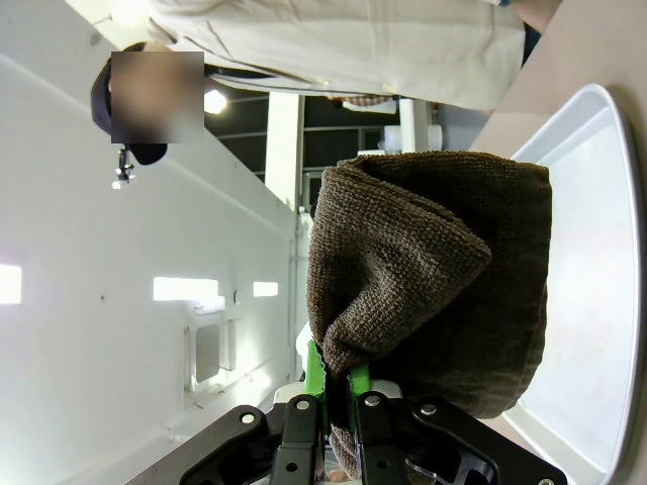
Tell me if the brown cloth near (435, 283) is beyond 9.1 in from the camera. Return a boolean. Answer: false
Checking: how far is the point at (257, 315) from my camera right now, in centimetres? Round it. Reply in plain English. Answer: The point at (257, 315) appears at a camera distance of 408 cm.
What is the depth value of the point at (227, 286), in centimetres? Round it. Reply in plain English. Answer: Seen from the camera, the point at (227, 286) lies at a depth of 351 cm.
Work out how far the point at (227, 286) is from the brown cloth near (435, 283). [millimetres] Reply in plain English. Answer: A straight line from the point at (227, 286) to the brown cloth near (435, 283) would be 3539 mm long.
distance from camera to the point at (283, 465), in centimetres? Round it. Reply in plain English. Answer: The distance from the camera to the point at (283, 465) is 8 cm.
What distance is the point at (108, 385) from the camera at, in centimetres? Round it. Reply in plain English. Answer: Along the camera's viewing axis, the point at (108, 385) is 194 cm out.
